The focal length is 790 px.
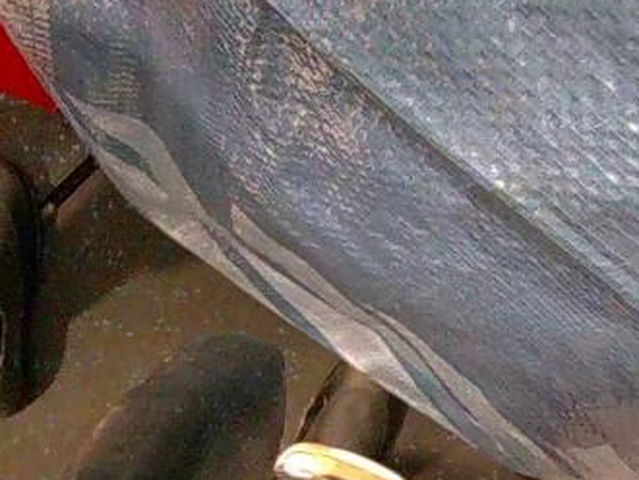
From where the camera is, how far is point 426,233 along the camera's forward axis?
0.16 meters

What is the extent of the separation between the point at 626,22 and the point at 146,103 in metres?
0.18

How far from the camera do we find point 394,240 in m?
0.17

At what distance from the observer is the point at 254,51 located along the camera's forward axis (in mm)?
151

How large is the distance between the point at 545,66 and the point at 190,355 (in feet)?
0.19

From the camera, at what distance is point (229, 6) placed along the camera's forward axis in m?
0.14

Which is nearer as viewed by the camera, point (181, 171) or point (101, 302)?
point (181, 171)

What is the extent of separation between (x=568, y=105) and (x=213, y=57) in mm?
87

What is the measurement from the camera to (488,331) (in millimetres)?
177

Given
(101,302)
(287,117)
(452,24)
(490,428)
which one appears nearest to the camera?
(452,24)

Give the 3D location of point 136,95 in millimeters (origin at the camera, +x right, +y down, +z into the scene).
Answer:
(-55, -44, 253)

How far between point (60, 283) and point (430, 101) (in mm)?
556

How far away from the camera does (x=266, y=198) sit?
0.20 metres

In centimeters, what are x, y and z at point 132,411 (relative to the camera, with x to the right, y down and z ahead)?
(-1.8, 1.7, 7.8)

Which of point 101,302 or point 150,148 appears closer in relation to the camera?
point 150,148

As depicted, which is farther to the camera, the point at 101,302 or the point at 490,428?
the point at 101,302

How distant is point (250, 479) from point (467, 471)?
546 mm

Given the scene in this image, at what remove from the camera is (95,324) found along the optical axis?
2.058 feet

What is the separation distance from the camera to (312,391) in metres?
0.60

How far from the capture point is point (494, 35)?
102 millimetres

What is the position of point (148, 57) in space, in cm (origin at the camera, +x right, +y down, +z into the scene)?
(-4.4, -4.7, 21.6)

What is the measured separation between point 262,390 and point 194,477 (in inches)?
0.91

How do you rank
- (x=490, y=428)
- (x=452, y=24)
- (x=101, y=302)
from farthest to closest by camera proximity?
(x=101, y=302), (x=490, y=428), (x=452, y=24)
